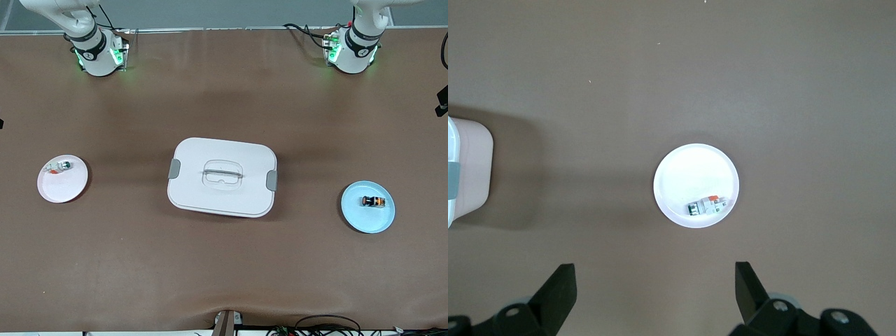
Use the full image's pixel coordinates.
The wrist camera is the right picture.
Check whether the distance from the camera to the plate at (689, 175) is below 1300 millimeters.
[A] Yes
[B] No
[A]

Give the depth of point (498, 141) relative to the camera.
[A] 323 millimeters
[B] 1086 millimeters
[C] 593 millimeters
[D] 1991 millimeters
[C]

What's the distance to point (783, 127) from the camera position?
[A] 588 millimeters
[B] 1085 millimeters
[A]

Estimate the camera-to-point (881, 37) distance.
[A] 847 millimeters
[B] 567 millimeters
[B]

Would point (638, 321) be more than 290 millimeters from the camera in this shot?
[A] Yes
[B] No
[A]

